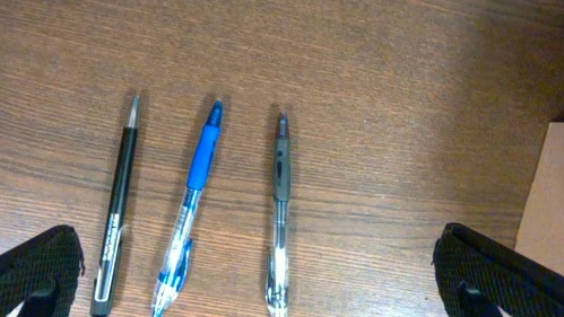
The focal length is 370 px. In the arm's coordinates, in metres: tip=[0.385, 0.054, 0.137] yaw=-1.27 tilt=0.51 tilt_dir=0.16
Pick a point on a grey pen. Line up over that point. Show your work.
Grey pen: at (277, 279)
Where the gripper would land: (245, 176)
Gap right in the image ≈ 0.022 m
Gap up in the image ≈ -0.064 m
Image right, in the arm's axes = (cos(yaw), sin(yaw)) = (cos(-1.27), sin(-1.27)) = (0.296, -0.955)
Image up, in the arm's axes = (-sin(yaw), cos(yaw)) = (0.955, 0.296)
Move = gap right × image right + gap up × image up = 0.022 × (0.296, -0.955) + (-0.064) × (0.955, 0.296) = (-0.055, -0.040) m
New position = tip + move = (0.385, 0.054) + (-0.055, -0.040) = (0.330, 0.014) m
Distance to move = √((-0.055)² + (-0.040)²) = 0.068 m
Lined up before moving (within 0.02 m)? 0.068 ≥ 0.02, so no
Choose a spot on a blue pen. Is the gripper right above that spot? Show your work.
Blue pen: at (174, 271)
Where the gripper would land: (245, 176)
Gap right in the image ≈ -0.043 m
Gap up in the image ≈ -0.057 m
Image right, in the arm's axes = (cos(yaw), sin(yaw)) = (cos(-1.27), sin(-1.27)) = (0.296, -0.955)
Image up, in the arm's axes = (-sin(yaw), cos(yaw)) = (0.955, 0.296)
Move = gap right × image right + gap up × image up = -0.043 × (0.296, -0.955) + (-0.057) × (0.955, 0.296) = (-0.067, 0.024) m
New position = tip + move = (0.385, 0.054) + (-0.067, 0.024) = (0.318, 0.078) m
Distance to move = √((-0.067)² + 0.024²) = 0.071 m
Lined up (within 0.02 m)? 0.071 ≥ 0.02, so no
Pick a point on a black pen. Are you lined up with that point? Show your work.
Black pen: at (103, 288)
Where the gripper would land: (245, 176)
Gap right in the image ≈ -0.085 m
Gap up in the image ≈ -0.066 m
Image right, in the arm's axes = (cos(yaw), sin(yaw)) = (cos(-1.27), sin(-1.27)) = (0.296, -0.955)
Image up, in the arm's axes = (-sin(yaw), cos(yaw)) = (0.955, 0.296)
Move = gap right × image right + gap up × image up = -0.085 × (0.296, -0.955) + (-0.066) × (0.955, 0.296) = (-0.088, 0.062) m
New position = tip + move = (0.385, 0.054) + (-0.088, 0.062) = (0.297, 0.116) m
Distance to move = √((-0.088)² + 0.062²) = 0.108 m
Lined up (within 0.02 m)? 0.108 ≥ 0.02, so no
